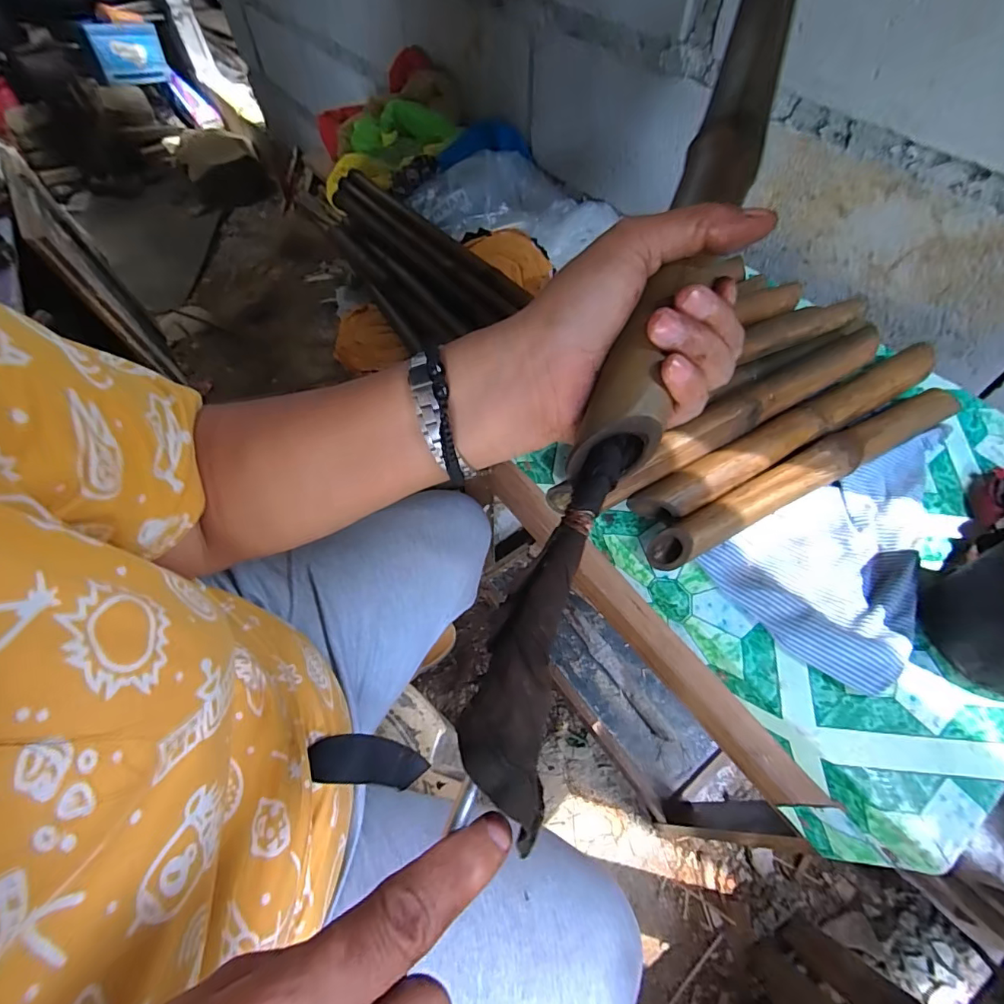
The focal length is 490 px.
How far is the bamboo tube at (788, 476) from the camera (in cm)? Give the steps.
Edges: (648, 559), (950, 393)
Physical span ≈ 29.7 cm
Apparent span = √((950 − 648)² + (559 − 393)²) = 345 px
Distance from the camera = focal length × physical span ÷ apparent span = 490 × 29.7 ÷ 345 = 42.2 cm
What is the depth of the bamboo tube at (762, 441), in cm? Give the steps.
Edges: (641, 515), (934, 356)
Physical span ≈ 29.5 cm
Apparent span = √((934 − 641)² + (515 − 356)²) = 333 px
Distance from the camera = focal length × physical span ÷ apparent span = 490 × 29.5 ÷ 333 = 43.4 cm
